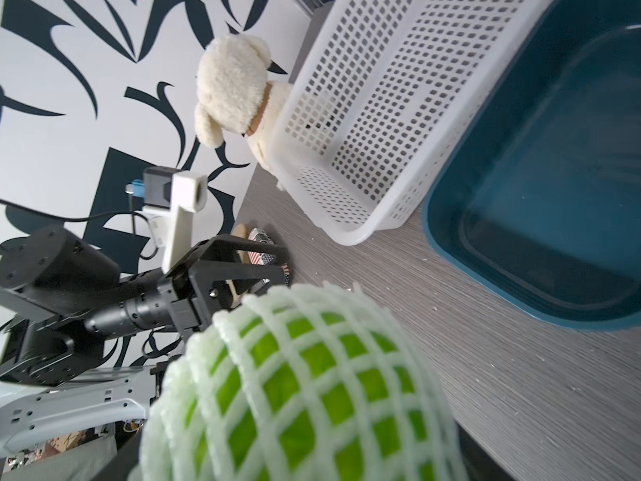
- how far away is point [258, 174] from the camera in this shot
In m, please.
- 0.669 m or so.
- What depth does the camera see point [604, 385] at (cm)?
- Estimated at 21.8 cm.
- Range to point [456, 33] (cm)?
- It's roughly 35.4 cm from the lens.
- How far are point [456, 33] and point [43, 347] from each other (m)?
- Around 0.560 m.
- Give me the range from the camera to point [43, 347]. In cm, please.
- Depth: 23.5 cm.
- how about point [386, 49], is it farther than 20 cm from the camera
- Yes
